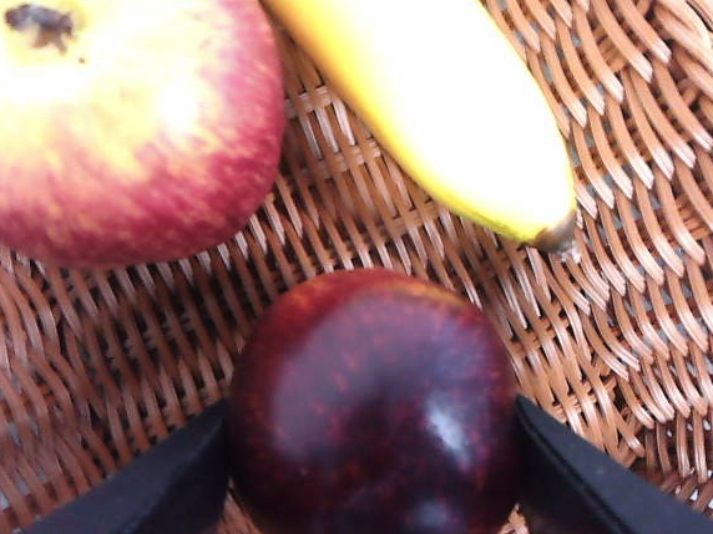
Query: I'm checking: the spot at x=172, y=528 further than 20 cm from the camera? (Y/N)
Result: N
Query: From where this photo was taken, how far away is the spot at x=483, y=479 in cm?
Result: 9.4
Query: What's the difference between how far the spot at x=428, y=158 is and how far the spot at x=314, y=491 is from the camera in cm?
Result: 3.3
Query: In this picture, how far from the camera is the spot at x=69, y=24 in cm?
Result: 9.3
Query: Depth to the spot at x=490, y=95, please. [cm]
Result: 12.1
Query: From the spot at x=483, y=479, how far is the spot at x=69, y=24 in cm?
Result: 10.0
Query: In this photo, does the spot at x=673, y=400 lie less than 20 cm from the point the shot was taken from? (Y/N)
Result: Y
